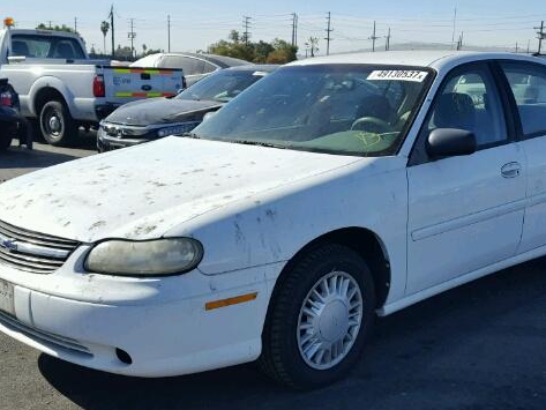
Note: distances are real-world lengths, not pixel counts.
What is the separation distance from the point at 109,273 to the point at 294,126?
5.62 ft

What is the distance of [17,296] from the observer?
3.45 meters

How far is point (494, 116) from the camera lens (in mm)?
4864

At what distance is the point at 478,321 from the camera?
16.0 feet

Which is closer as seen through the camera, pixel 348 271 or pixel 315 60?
pixel 348 271

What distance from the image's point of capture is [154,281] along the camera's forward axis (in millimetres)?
3210

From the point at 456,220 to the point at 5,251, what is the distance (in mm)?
2392

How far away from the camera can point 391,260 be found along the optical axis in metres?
4.03

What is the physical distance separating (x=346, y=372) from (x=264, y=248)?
3.14 feet

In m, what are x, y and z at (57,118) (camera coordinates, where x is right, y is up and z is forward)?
(-3.62, 1.45, 13.19)

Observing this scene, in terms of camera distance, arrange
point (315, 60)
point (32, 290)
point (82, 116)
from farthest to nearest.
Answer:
point (82, 116) → point (315, 60) → point (32, 290)

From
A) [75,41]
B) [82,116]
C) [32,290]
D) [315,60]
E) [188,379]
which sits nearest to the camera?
[32,290]

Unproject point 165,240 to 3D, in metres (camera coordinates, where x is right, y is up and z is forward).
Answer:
(-0.45, -0.15, 3.26)

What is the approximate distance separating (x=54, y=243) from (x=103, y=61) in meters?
11.4

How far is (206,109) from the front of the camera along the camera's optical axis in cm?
1031

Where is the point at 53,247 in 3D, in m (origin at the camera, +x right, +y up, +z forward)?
(-0.97, -0.19, 3.44)

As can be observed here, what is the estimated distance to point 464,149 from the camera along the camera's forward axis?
414cm

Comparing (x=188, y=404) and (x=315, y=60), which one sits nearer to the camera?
(x=188, y=404)

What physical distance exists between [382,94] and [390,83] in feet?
0.32

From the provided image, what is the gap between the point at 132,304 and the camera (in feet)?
10.4

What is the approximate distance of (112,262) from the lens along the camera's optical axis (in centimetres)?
328

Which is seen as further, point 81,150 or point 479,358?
point 81,150

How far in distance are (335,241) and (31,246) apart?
4.73ft
